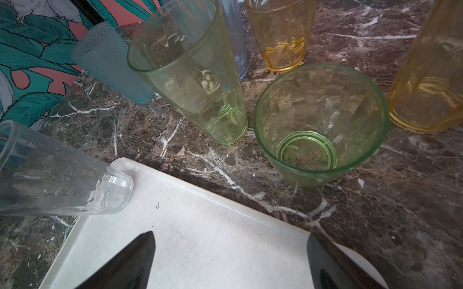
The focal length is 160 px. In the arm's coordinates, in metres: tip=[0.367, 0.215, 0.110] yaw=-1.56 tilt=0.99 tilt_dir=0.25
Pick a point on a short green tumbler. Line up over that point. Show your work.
Short green tumbler: at (320, 124)
Going straight down, the gripper lands at: (259, 241)
Error right in the picture ≈ 0.079 m
Error up in the picture ≈ 0.106 m
Picture right, in the arm's axes = (cos(yaw), sin(yaw)) = (cos(-1.56), sin(-1.56)) = (0.011, -1.000)
Picture up, in the arm's axes = (-sin(yaw), cos(yaw)) = (1.000, 0.011)
Move = error right × picture right + error up × picture up = 0.079 × (0.011, -1.000) + 0.106 × (1.000, 0.011) = (0.107, -0.078) m
Goal = tip + move = (0.367, 0.215) + (0.107, -0.078) = (0.474, 0.137) m
Length of the move = √(0.107² + (-0.078)²) = 0.132 m
Lined up before the move (within 0.02 m)? 0.132 ≥ 0.02, so no
